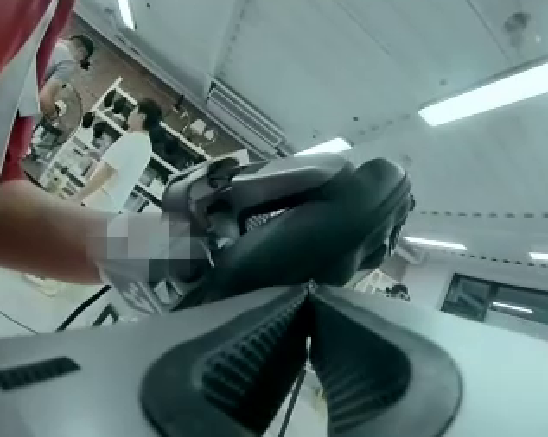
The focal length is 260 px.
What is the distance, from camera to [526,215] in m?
2.24

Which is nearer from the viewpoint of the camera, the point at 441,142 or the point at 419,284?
the point at 441,142

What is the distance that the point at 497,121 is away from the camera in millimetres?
1500

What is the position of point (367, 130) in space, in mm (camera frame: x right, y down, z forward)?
(1045, -975, 2679)

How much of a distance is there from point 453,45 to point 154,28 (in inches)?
152.02

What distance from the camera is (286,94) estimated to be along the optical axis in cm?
294.7

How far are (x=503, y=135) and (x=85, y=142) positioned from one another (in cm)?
488.0

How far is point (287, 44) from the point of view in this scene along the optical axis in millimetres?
2113

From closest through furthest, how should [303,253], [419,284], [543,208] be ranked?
[303,253]
[543,208]
[419,284]

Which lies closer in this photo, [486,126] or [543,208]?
[486,126]

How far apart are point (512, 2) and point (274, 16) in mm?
1860

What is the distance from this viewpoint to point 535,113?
119.8 cm

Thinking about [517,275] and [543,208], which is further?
[517,275]

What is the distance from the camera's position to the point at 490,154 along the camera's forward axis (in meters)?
1.85

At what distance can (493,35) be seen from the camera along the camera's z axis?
0.96 m

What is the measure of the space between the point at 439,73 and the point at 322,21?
1020 millimetres

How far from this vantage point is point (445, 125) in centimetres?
189.4

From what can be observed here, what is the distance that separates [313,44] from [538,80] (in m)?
1.77

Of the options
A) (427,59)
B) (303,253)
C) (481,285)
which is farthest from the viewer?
(481,285)

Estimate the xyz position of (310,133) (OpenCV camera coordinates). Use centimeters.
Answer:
(50.4, -119.9, 353.9)

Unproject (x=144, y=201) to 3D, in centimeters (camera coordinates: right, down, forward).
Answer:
(-183.5, -19.3, 359.6)

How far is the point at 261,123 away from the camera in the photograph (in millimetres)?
3770

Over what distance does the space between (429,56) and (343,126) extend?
1537 mm
